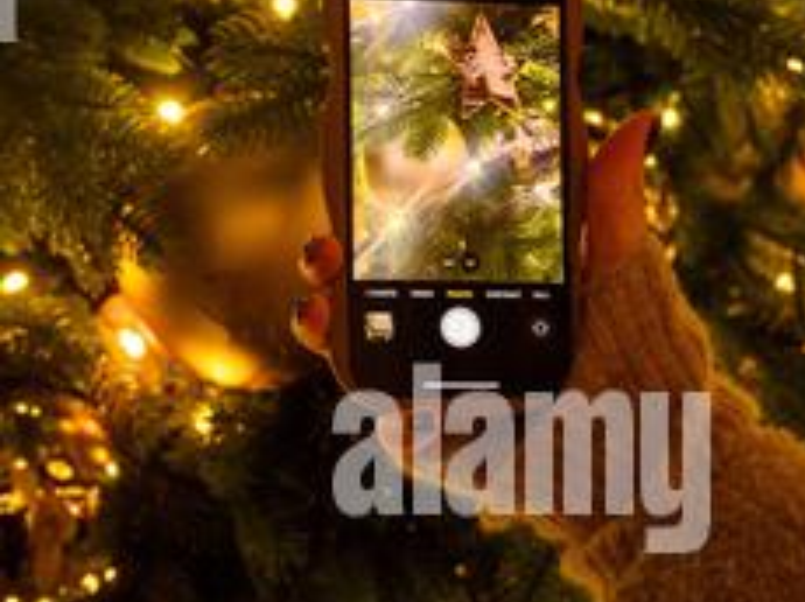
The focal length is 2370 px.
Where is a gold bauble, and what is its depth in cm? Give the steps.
Pixel: (232, 267)
Endpoints: (201, 376), (271, 152)
Size in the image = √((271 − 201)² + (376 − 152)²) = 235 px
True size ≈ 8.4 cm
Depth = focal length × true size ÷ size in the image = 2370 × 8.4 ÷ 235 = 84.7 cm
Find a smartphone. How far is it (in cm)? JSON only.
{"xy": [453, 152], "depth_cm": 76.4}
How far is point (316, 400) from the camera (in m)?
0.948
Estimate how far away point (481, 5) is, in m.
0.766
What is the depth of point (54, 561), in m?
0.879
